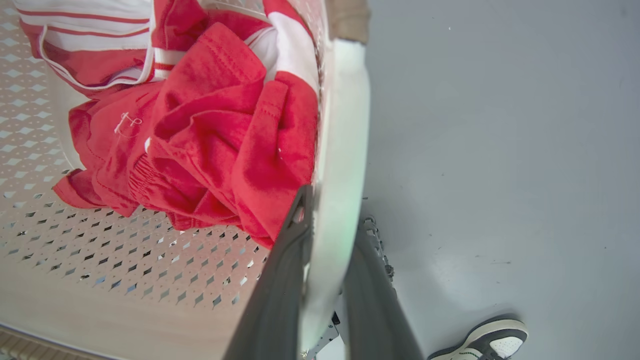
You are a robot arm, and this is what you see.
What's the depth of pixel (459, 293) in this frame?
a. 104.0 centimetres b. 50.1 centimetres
b
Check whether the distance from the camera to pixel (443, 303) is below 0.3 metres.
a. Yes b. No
b
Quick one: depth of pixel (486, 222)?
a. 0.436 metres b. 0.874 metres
a
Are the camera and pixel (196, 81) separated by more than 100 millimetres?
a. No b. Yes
b
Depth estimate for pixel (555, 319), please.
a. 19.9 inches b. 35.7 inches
a
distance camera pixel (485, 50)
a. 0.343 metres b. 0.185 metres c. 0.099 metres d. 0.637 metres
a
